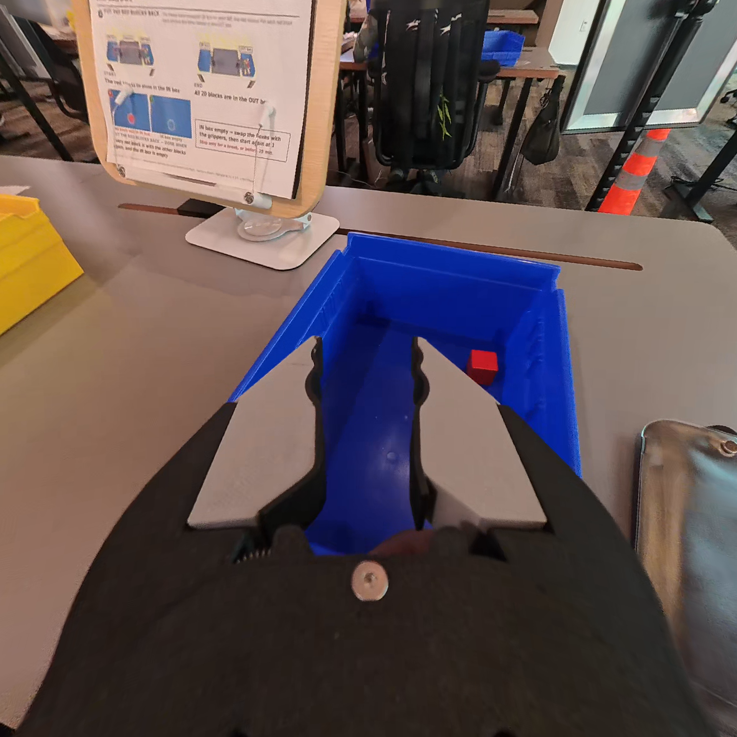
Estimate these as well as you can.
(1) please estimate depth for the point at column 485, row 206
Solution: That's 57.6 centimeters.
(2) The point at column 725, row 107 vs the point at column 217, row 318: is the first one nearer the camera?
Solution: Nope.
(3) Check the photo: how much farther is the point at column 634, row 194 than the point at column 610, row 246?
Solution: The gap is 90.6 centimeters.
